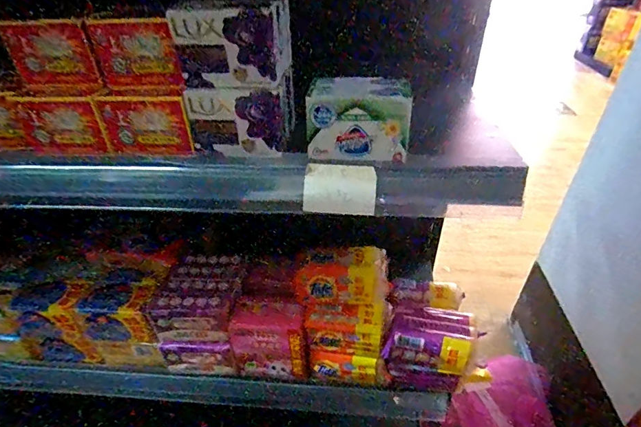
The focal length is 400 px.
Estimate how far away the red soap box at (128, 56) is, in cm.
39.6
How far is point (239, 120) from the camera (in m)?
0.374
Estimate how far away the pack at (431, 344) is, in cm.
57.9
